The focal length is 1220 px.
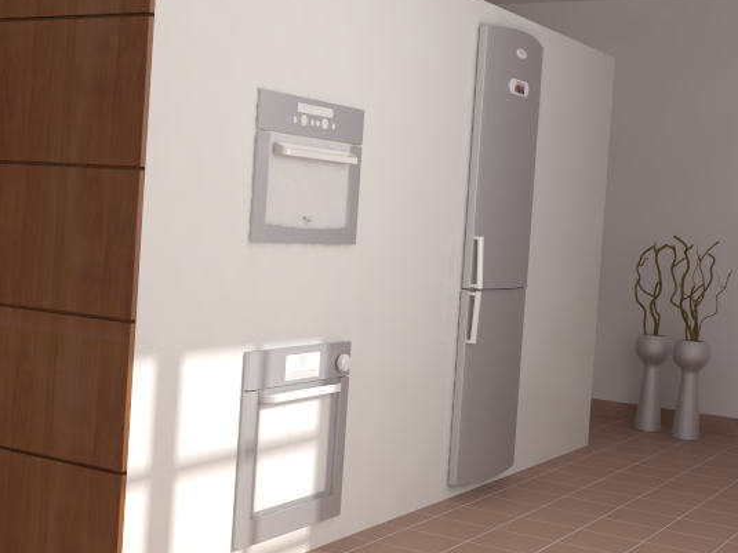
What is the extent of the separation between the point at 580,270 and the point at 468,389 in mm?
1411

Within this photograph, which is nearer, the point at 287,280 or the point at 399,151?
the point at 287,280

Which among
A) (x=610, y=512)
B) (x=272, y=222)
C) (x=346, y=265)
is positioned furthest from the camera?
(x=610, y=512)

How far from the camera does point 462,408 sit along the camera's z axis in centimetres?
493

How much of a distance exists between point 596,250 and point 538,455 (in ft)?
3.76

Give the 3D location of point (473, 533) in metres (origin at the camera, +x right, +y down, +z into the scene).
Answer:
(0.37, 0.92, 4.45)

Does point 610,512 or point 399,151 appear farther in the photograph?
point 610,512

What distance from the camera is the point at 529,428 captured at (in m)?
5.68

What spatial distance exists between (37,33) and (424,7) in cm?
161

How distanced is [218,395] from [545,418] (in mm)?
2661

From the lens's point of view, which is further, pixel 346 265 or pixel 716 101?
pixel 716 101

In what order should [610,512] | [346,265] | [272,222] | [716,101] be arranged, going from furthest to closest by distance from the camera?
[716,101], [610,512], [346,265], [272,222]

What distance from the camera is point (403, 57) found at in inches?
171

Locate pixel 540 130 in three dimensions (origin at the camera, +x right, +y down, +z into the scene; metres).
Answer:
(0.76, -0.66, 5.51)

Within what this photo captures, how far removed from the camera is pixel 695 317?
269 inches

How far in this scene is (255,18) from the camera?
354cm

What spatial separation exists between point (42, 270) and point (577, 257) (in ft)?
11.0

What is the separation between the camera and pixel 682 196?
7201mm

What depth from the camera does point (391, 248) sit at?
4373mm

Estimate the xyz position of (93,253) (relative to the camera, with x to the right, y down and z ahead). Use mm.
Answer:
(-735, -62, 3228)

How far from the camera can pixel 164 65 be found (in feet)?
10.5

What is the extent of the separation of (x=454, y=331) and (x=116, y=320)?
1.96 metres

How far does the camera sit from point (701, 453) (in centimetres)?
643
